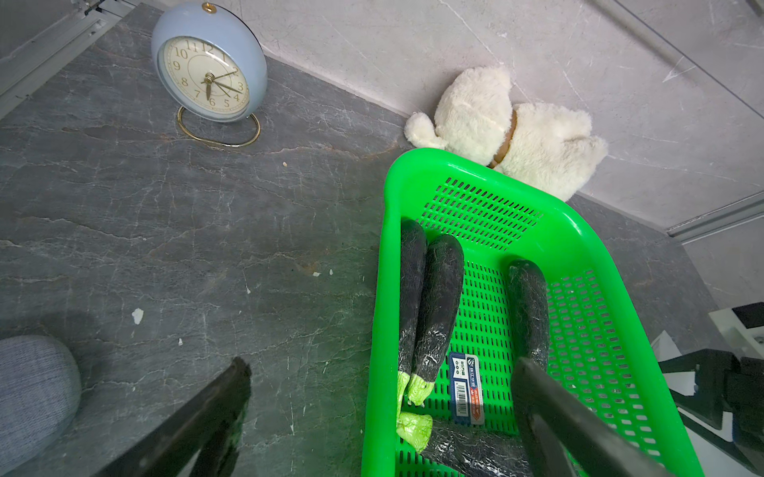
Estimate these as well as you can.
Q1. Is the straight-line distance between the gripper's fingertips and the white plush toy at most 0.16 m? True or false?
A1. false

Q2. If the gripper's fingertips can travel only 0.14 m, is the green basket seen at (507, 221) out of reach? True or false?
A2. true

